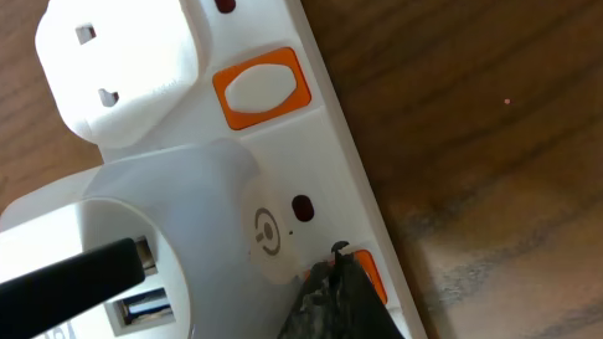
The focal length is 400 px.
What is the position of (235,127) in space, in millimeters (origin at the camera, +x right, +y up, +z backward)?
(-16, 11, -101)

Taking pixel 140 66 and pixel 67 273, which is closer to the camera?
pixel 67 273

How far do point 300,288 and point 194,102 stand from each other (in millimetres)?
52

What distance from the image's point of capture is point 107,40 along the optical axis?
10.5 cm

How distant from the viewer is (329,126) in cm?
10.1

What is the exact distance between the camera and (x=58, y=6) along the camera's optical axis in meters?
0.109

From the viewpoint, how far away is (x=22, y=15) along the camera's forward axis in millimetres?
150

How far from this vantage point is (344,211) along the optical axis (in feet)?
0.333

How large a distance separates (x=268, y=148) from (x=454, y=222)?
5.6 centimetres

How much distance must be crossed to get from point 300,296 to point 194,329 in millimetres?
21

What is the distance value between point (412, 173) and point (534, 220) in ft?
0.112

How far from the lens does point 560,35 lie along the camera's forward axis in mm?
96

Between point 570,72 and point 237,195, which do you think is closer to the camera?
point 237,195

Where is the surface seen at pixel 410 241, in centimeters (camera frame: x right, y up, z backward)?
(3.2, -2.1, -11.7)

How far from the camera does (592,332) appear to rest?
0.345ft

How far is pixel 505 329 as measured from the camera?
0.369 feet

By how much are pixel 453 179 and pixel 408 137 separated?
1.7cm

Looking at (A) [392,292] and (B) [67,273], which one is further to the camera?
(A) [392,292]

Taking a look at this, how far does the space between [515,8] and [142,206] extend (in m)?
0.099

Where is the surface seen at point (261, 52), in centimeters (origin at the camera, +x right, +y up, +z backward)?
(-1.0, 2.9, -9.9)

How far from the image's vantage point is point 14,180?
6.45 inches
